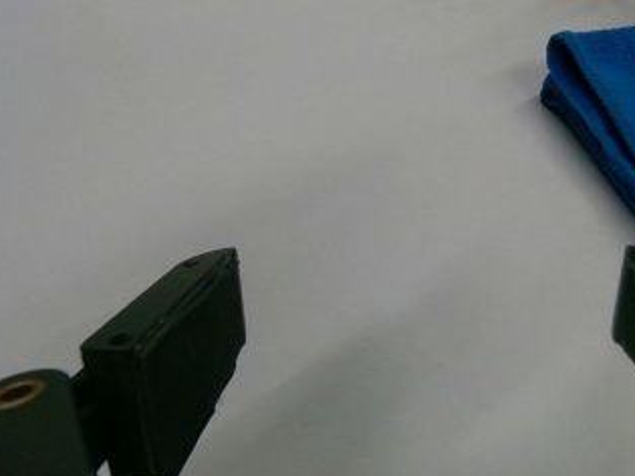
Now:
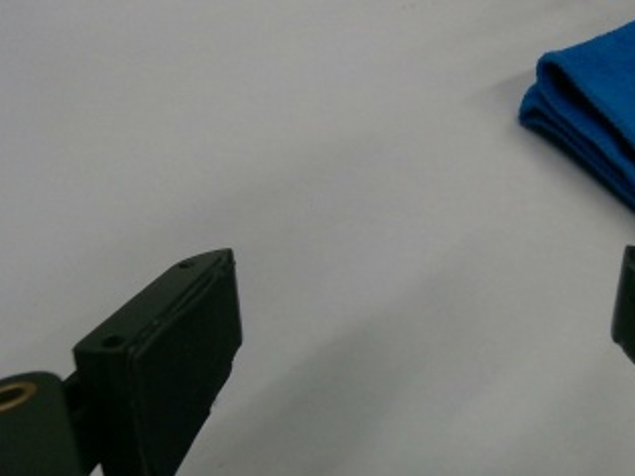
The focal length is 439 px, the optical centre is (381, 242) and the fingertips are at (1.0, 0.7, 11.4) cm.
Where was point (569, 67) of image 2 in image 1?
[579, 48]
